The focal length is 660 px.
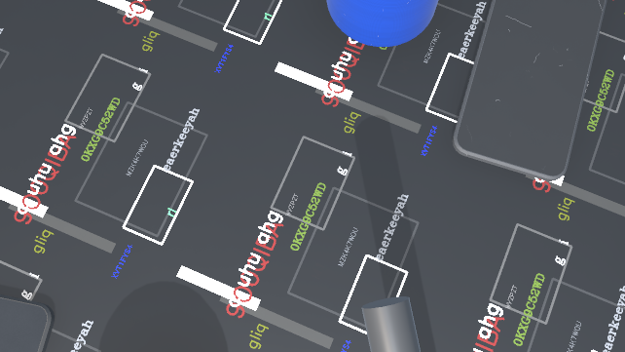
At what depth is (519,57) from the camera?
437mm

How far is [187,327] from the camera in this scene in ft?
1.34

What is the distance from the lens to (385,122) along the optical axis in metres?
0.44

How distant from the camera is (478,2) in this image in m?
0.46

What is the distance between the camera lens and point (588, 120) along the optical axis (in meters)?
0.43

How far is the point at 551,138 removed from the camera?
42.3cm

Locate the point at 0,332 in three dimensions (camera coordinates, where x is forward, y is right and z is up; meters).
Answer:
(0.403, -0.188, -0.094)

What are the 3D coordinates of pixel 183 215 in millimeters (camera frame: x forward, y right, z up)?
(426, -83, -25)

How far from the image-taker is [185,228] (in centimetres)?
42.4

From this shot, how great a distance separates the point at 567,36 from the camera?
44.0 centimetres

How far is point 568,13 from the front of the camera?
0.44 meters
